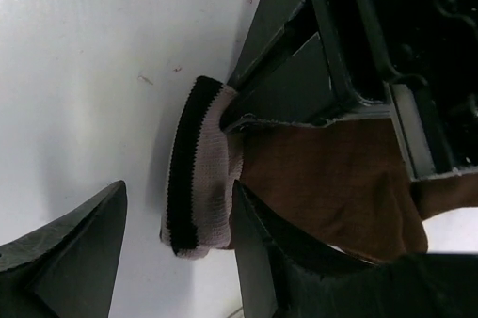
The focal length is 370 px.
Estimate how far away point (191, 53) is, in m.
0.157
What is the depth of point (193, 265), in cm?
18.8
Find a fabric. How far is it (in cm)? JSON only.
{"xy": [205, 166], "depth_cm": 14.3}
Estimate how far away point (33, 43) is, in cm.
13.8
